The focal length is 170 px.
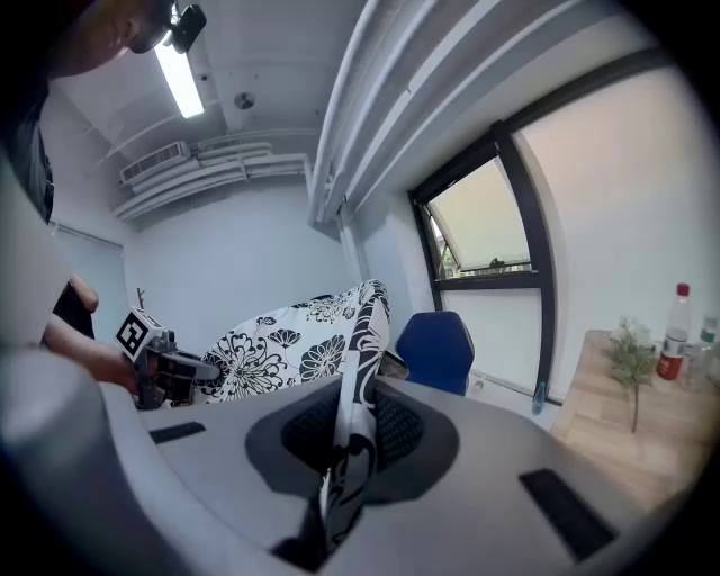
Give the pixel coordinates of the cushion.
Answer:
(351, 405)

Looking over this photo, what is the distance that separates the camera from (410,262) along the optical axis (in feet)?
4.559

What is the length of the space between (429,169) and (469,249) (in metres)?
0.736

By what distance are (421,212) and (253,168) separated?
1.938 m

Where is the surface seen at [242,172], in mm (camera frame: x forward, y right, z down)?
(1515, -1373, -1340)

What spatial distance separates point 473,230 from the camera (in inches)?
46.61

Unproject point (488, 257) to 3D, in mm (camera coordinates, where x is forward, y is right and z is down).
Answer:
(1169, 1030, -248)

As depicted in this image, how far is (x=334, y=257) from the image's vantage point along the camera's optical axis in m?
2.178

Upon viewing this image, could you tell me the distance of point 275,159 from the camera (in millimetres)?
1528

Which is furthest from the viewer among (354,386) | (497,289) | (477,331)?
(477,331)

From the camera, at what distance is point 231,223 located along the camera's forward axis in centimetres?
169.9

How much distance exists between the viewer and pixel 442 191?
1128 millimetres

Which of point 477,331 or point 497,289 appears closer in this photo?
point 497,289

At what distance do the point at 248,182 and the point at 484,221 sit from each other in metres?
2.632

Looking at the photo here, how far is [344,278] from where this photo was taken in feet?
7.245

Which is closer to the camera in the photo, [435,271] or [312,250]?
[435,271]

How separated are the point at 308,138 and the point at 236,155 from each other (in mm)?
854

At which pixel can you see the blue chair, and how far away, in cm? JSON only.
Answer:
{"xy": [440, 349], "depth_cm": 82.0}

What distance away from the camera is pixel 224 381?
0.228 m
